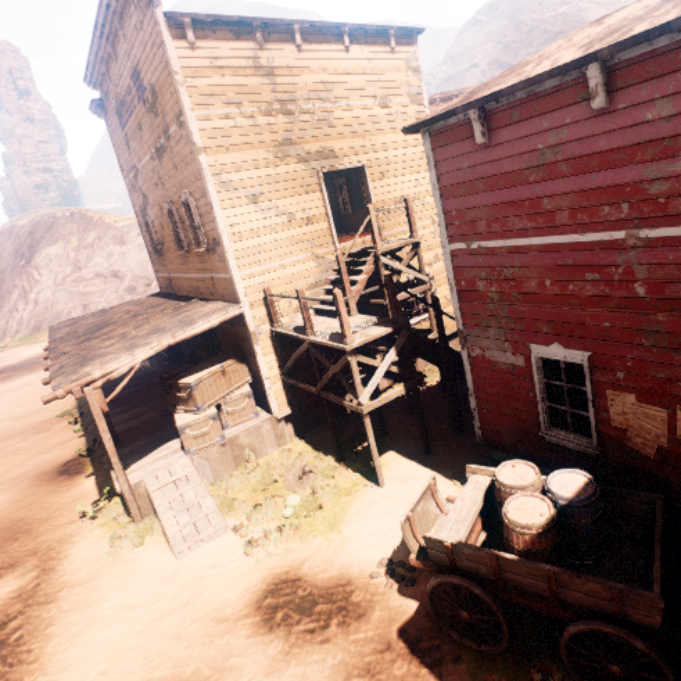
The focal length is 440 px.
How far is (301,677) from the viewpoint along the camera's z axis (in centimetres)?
665

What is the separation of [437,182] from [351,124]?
22.4 feet

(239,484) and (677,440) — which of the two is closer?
(677,440)

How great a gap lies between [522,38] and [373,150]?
73247 mm

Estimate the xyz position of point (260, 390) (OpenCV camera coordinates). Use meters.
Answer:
(-2.25, 1.37, 13.04)

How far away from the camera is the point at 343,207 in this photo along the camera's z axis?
796 inches

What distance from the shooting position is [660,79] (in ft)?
14.1

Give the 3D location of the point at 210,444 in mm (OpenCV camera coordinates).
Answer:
(-3285, 2602, 11917)

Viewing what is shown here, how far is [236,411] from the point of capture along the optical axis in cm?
1269

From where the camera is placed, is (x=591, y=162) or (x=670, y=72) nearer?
(x=670, y=72)

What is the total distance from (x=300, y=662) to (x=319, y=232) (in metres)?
9.76

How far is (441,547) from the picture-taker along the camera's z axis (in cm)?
606

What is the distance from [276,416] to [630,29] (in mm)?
11119

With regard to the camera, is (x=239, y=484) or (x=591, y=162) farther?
(x=239, y=484)

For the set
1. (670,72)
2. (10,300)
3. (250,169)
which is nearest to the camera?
(670,72)

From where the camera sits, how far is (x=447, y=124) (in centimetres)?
673

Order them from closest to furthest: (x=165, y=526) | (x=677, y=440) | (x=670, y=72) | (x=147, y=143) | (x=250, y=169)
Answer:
(x=670, y=72) < (x=677, y=440) < (x=165, y=526) < (x=250, y=169) < (x=147, y=143)

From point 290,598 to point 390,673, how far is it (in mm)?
2235

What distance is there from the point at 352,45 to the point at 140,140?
762 cm

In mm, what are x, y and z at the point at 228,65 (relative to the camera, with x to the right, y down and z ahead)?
(-2800, -6893, 10825)

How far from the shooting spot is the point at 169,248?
1636 cm

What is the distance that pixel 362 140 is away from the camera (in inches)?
517

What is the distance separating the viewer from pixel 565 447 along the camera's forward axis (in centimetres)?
717
